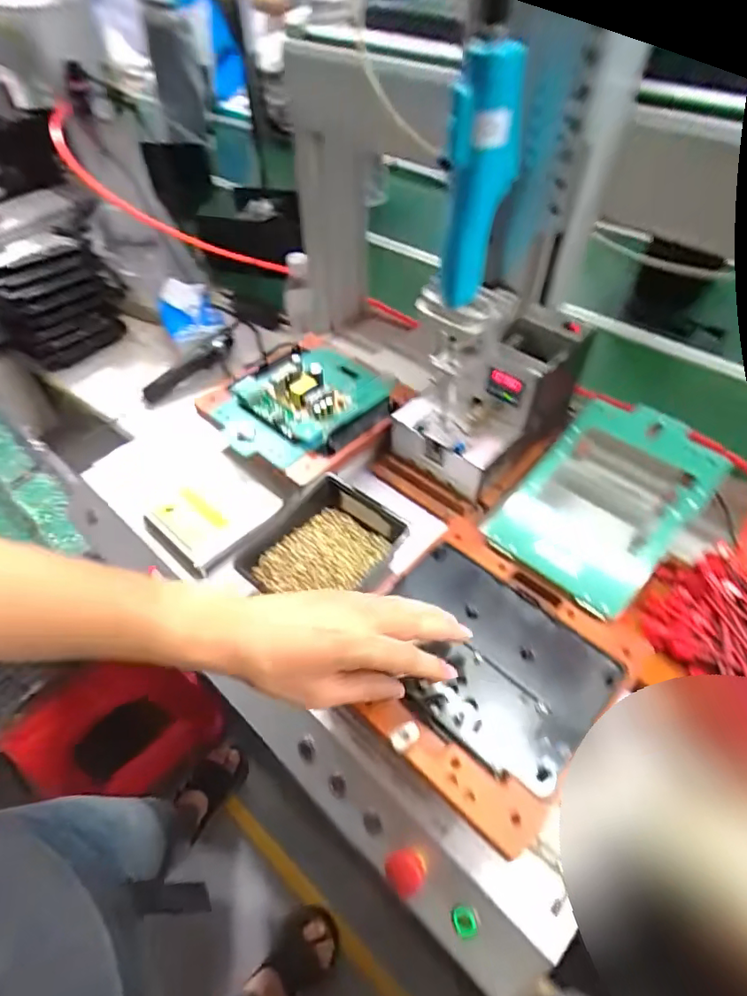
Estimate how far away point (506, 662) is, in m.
0.422
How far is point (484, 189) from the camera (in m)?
0.356
